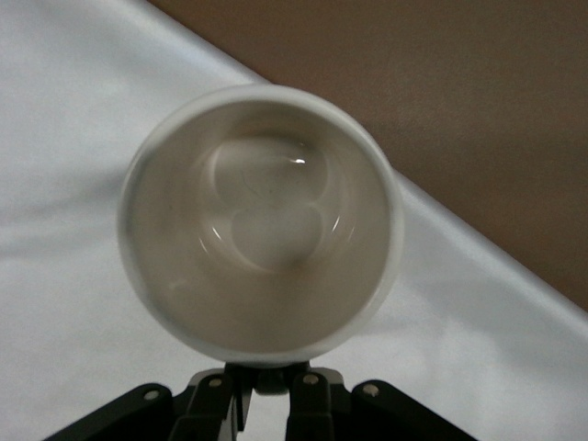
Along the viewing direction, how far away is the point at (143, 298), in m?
0.12 m
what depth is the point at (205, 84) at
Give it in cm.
24 cm
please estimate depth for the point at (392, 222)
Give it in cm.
16 cm
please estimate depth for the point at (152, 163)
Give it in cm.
13 cm
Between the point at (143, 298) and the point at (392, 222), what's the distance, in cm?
11 cm
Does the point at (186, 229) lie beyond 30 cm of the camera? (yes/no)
no
